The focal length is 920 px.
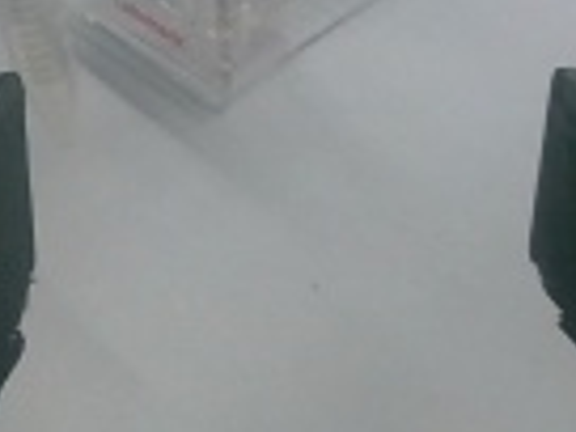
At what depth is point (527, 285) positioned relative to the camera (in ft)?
0.881

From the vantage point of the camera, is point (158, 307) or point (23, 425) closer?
point (23, 425)

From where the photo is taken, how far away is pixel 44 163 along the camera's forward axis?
29.7 cm

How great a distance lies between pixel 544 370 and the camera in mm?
250

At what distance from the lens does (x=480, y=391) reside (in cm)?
24.6

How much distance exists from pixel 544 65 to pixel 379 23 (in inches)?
2.42

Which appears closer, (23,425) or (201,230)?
(23,425)

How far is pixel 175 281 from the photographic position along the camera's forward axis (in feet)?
0.875

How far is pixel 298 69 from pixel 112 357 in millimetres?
131

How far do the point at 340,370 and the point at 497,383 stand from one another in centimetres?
4.0

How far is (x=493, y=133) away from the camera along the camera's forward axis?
0.308 m

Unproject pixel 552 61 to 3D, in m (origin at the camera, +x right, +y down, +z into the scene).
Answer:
(0.093, -0.055, 0.332)

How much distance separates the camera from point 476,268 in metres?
0.272

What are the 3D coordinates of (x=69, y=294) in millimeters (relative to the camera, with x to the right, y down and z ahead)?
(-63, 22, 263)

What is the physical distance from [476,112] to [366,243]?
7.0cm

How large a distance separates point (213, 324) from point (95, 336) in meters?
0.033

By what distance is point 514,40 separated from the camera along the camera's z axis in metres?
0.340

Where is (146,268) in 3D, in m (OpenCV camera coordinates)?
(-0.042, 0.015, 0.270)

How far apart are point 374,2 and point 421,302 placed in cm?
14.0

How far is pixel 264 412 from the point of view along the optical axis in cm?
24.0
